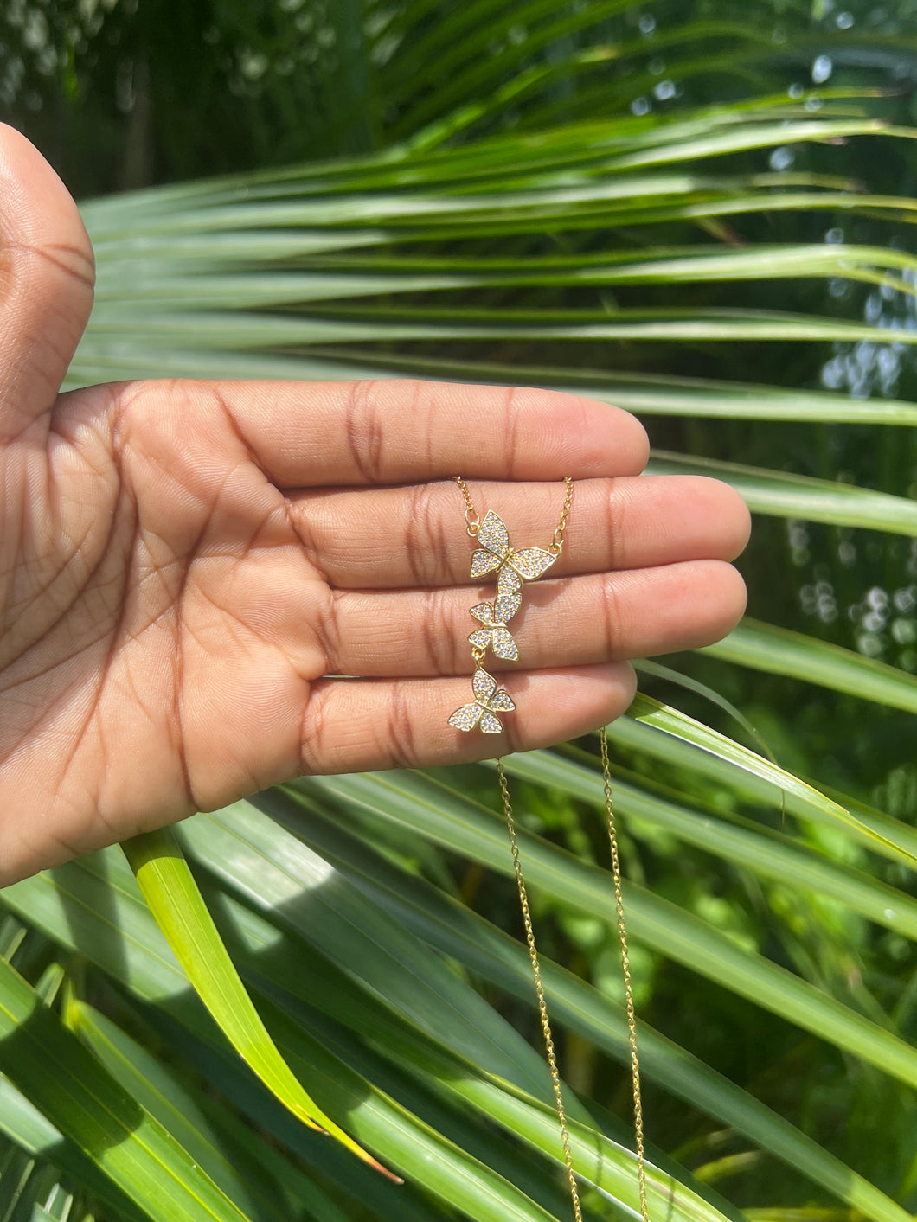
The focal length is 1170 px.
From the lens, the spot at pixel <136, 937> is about 27.8 cm away.
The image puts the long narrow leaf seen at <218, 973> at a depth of 23.6 cm.
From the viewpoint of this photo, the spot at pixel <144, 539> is 29.6 cm away.
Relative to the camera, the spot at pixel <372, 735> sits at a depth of 29.8 cm.
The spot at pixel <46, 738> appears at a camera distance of 29.0 cm.
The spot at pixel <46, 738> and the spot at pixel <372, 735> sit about 8.1 cm from each other.
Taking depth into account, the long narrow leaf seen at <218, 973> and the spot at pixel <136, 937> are 5.1 cm apart.
